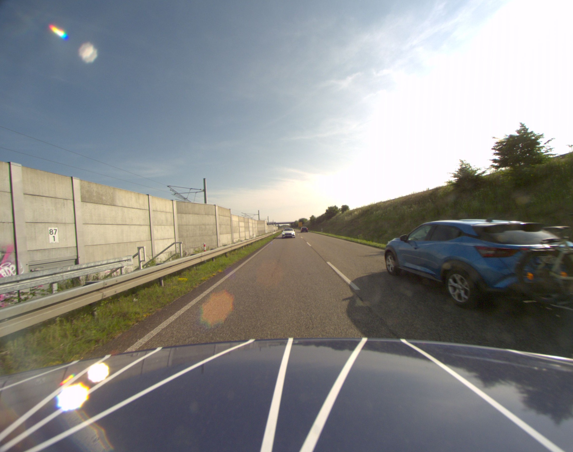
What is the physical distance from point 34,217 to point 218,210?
14.9 metres

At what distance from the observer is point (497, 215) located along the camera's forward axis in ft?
37.7

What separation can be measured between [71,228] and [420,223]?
70.5 feet

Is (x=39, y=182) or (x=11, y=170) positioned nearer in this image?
(x=11, y=170)

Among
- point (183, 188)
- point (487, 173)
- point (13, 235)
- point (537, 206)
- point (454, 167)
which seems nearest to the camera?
point (13, 235)

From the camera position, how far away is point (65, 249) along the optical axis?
920cm

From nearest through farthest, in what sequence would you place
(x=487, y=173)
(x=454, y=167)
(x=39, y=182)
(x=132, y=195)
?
(x=39, y=182), (x=132, y=195), (x=487, y=173), (x=454, y=167)

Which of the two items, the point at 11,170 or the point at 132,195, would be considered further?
the point at 132,195

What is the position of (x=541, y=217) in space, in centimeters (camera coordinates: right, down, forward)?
(1108, -37, 921)

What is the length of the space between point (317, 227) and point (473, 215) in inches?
2543

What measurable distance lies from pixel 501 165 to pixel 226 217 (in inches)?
920

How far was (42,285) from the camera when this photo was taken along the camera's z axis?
4912mm

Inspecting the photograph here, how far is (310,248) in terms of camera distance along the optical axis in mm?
16671

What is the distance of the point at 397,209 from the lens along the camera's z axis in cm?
2461

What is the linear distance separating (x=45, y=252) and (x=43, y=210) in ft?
5.14

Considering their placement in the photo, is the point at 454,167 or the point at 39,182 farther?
the point at 454,167

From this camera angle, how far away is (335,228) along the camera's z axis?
155 ft

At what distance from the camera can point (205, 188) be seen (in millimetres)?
25236

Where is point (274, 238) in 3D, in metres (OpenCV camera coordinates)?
(-1.63, 1.84, 31.31)

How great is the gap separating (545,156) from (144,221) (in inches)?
906

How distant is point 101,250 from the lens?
10.9m

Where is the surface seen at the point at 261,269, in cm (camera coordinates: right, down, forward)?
(-101, 177, 895)

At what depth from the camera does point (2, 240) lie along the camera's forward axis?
726 centimetres
